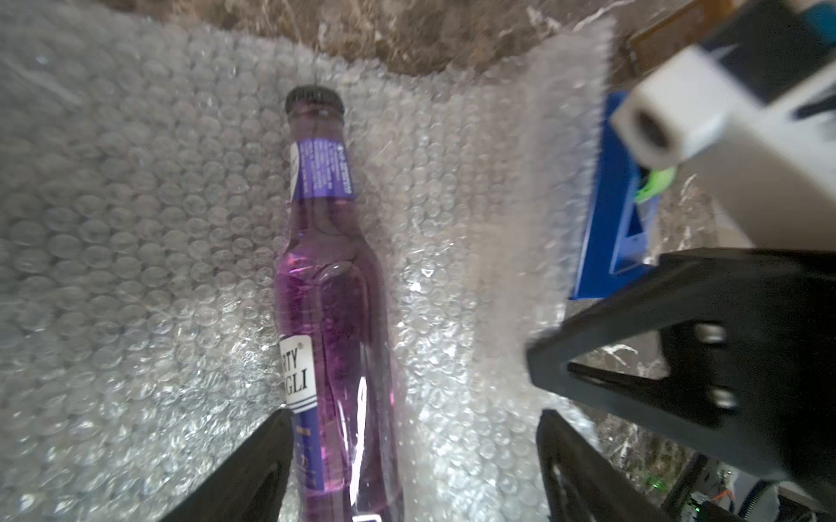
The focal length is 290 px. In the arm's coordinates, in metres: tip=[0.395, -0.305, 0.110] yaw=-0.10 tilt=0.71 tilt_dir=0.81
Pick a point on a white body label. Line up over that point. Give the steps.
White body label: at (297, 373)
Going straight down, the gripper lands at: (368, 383)
Error right in the picture ≈ -0.031 m
Error up in the picture ≈ 0.008 m
Picture right, in the arm's axes = (cos(yaw), sin(yaw)) = (cos(-0.10), sin(-0.10)) = (0.995, -0.100)
Picture up, in the arm's axes = (-sin(yaw), cos(yaw)) = (0.100, 0.995)
Move = error right · picture right + error up · picture up = -0.031 · (0.995, -0.100) + 0.008 · (0.100, 0.995) = (-0.030, 0.011) m
Target = tip + move = (0.395, -0.305) + (-0.030, 0.011) = (0.365, -0.294) m
Length of the move = √((-0.030)² + 0.011²) = 0.032 m
Lined up to begin with (within 0.02 m)? 0.032 ≥ 0.02, so no
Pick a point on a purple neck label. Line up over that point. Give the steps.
Purple neck label: at (323, 169)
Going straight down, the gripper lands at: (368, 383)
Error right in the picture ≈ -0.022 m
Error up in the picture ≈ 0.094 m
Picture right, in the arm's axes = (cos(yaw), sin(yaw)) = (cos(-0.10), sin(-0.10)) = (0.995, -0.100)
Picture up, in the arm's axes = (-sin(yaw), cos(yaw)) = (0.100, 0.995)
Move = error right · picture right + error up · picture up = -0.022 · (0.995, -0.100) + 0.094 · (0.100, 0.995) = (-0.012, 0.096) m
Target = tip + move = (0.395, -0.305) + (-0.012, 0.096) = (0.383, -0.209) m
Length of the move = √((-0.012)² + 0.096²) = 0.097 m
Lined up to begin with (within 0.02 m)? 0.097 ≥ 0.02, so no
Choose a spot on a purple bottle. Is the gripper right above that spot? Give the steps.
Purple bottle: at (335, 316)
Going straight down, the gripper lands at: (368, 383)
Error right in the picture ≈ -0.016 m
Error up in the picture ≈ 0.031 m
Picture right, in the arm's axes = (cos(yaw), sin(yaw)) = (cos(-0.10), sin(-0.10)) = (0.995, -0.100)
Picture up, in the arm's axes = (-sin(yaw), cos(yaw)) = (0.100, 0.995)
Move = error right · picture right + error up · picture up = -0.016 · (0.995, -0.100) + 0.031 · (0.100, 0.995) = (-0.013, 0.032) m
Target = tip + move = (0.395, -0.305) + (-0.013, 0.032) = (0.382, -0.273) m
Length of the move = √((-0.013)² + 0.032²) = 0.035 m
Lined up (within 0.02 m)? 0.035 ≥ 0.02, so no
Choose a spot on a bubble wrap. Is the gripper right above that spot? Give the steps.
Bubble wrap: at (135, 235)
Going straight down, the gripper lands at: (368, 383)
Error right in the picture ≈ -0.098 m
Error up in the picture ≈ 0.065 m
Picture right, in the arm's axes = (cos(yaw), sin(yaw)) = (cos(-0.10), sin(-0.10)) = (0.995, -0.100)
Picture up, in the arm's axes = (-sin(yaw), cos(yaw)) = (0.100, 0.995)
Move = error right · picture right + error up · picture up = -0.098 · (0.995, -0.100) + 0.065 · (0.100, 0.995) = (-0.091, 0.074) m
Target = tip + move = (0.395, -0.305) + (-0.091, 0.074) = (0.304, -0.231) m
Length of the move = √((-0.091)² + 0.074²) = 0.117 m
Lined up (within 0.02 m)? 0.117 ≥ 0.02, so no
